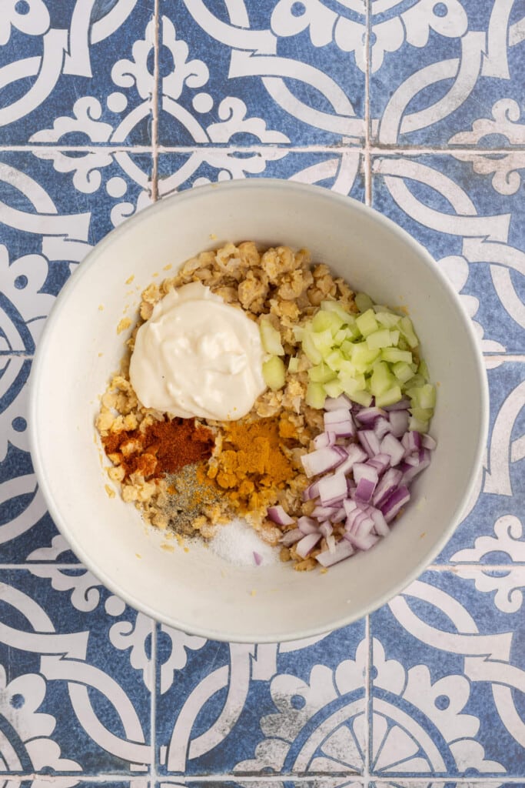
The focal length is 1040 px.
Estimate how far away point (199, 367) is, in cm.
48.0
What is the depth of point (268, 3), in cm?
52.5
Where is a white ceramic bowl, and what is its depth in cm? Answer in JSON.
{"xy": [99, 355], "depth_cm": 48.7}
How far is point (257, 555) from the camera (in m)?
0.49
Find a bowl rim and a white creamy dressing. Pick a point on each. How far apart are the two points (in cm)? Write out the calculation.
Bowl rim: pixel (74, 285), depth: about 45.0 cm
White creamy dressing: pixel (198, 356), depth: about 48.0 cm
Offset across the image: about 6.0 cm
Depth offset = 48.0 - 45.0 = 3.0 cm
Total distance = sqrt(offset across the image^2 + depth offset^2) = sqrt(6.0^2 + 3.0^2) = 6.7 cm
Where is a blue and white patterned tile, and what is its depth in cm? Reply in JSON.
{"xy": [261, 705], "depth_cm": 52.8}
